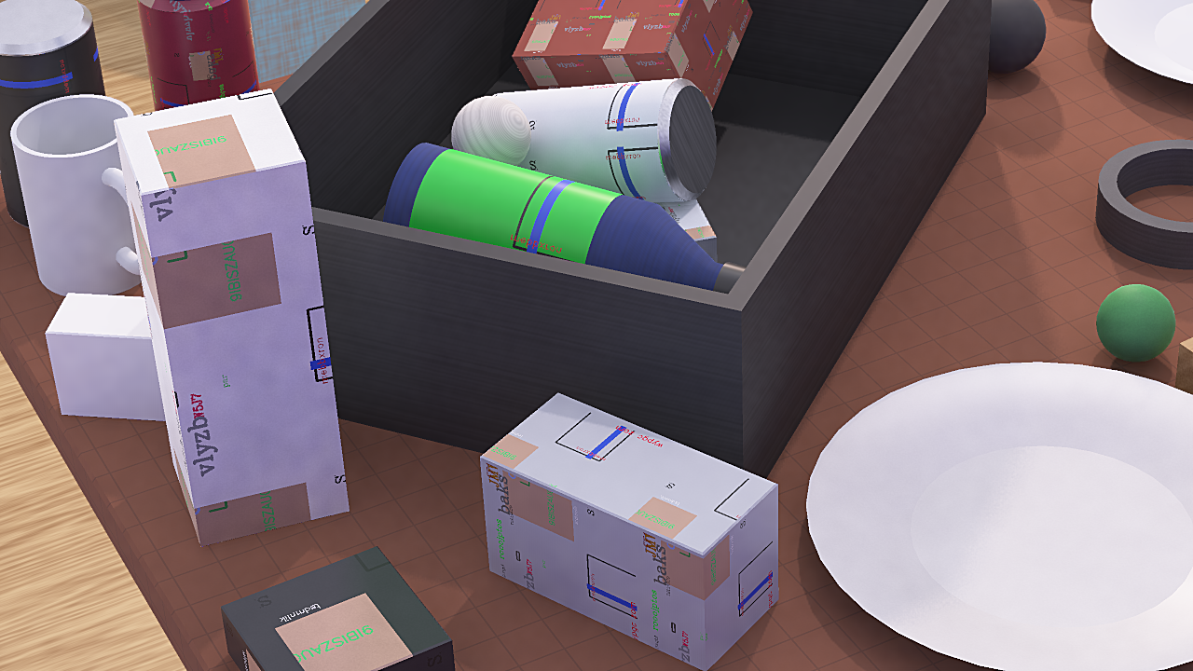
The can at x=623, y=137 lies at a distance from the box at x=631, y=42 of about 0.08 m.
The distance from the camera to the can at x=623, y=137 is 1.37 m.
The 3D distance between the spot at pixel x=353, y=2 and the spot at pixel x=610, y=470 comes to 2.21 m.
